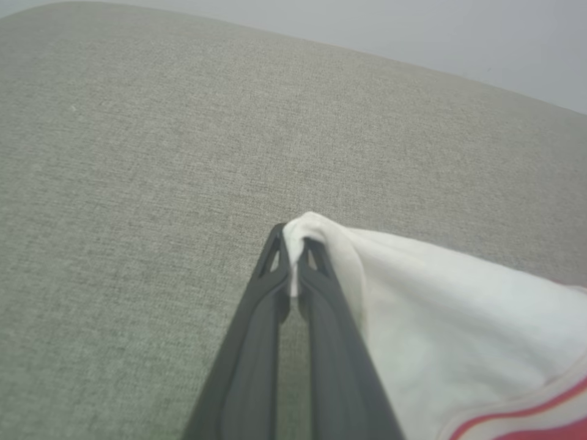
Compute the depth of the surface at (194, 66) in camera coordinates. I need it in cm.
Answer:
24.7
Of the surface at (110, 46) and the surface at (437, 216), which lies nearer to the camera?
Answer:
surface at (437, 216)
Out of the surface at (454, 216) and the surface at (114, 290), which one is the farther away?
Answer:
surface at (454, 216)
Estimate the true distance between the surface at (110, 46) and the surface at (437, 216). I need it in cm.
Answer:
29.9
